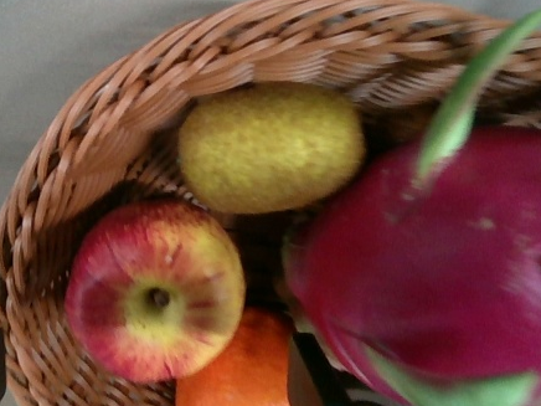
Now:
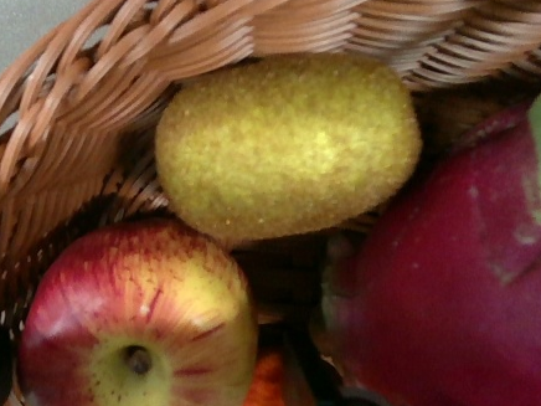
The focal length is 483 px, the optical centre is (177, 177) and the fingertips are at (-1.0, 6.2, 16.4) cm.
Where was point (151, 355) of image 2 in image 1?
[168, 295]
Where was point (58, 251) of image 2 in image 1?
[93, 220]
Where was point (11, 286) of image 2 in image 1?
[59, 243]
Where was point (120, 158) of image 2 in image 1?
[144, 152]
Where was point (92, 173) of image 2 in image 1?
[122, 162]
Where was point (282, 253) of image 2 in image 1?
[260, 232]
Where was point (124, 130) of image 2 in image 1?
[152, 131]
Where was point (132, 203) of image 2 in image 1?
[148, 187]
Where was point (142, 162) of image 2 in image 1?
[158, 155]
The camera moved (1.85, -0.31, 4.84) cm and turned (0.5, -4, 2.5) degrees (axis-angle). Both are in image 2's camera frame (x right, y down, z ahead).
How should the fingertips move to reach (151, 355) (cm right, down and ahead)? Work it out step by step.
Match in image 1: (168, 295)
Lens distortion: small
Corrected for the turn = (168, 295) rotated by (-0.5, 4, -2.5) degrees = (207, 299)
Disparity in x = 207 - 151 = 56 px
Pixels from centre = 207 - 177 = 30 px
Depth = (focal length * move right - pixels from centre * move ahead) / disparity = (483 * 1.85 - 30 * 4.84) / 56 = (893.55 - 145.2) / 56 = 748.35 / 56 = 13.4 cm
Right of the camera = (x - centre x) * depth / focal length = (151 - 177) * 13.4 / 483 = -0.7 cm
Down from the camera = (y - centre y) * depth / focal length = (355 - 177) * 13.4 / 483 = 4.9 cm
From the fingertips = (right, down, depth) - fingertips = (-0.7, 4.9, 13.4) - (-1.0, 6.2, 16.4) = (0.3, -1.3, -3.0) cm
Between the fingers? maybe
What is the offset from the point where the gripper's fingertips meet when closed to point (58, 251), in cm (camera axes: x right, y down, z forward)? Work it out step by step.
Match in image 1: (93, 220)
Lens distortion: small
Corrected for the turn = (93, 220) rotated by (-0.5, 4, -2.5) degrees = (129, 227)
Disparity in x = 129 - 58 = 71 px
Pixels from centre = 129 - 177 = -48 px
Depth = (focal length * move right - pixels from centre * move ahead) / disparity = (483 * 1.85 - (-48) * 4.84) / 71 = (893.55 - (-232.32)) / 71 = 1125.87 / 71 = 15.9 cm
Right of the camera = (x - centre x) * depth / focal length = (58 - 177) * 15.9 / 483 = -3.9 cm
Down from the camera = (y - centre y) * depth / focal length = (251 - 177) * 15.9 / 483 = 2.4 cm
From the fingertips = (right, down, depth) - fingertips = (-3.9, 2.4, 15.9) - (-1.0, 6.2, 16.4) = (-2.9, -3.8, -0.5) cm
Between the fingers? no
